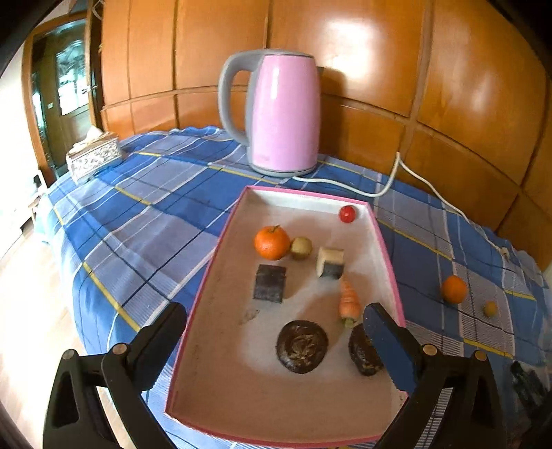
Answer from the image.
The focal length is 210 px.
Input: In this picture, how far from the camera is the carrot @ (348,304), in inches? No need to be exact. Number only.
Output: 7
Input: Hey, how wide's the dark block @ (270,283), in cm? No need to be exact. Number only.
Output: 3
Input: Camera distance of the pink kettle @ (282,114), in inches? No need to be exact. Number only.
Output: 12
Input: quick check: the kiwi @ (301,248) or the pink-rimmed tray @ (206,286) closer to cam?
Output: pink-rimmed tray
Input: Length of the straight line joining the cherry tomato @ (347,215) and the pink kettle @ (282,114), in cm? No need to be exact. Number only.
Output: 20
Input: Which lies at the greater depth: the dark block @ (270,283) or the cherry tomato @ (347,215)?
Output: cherry tomato
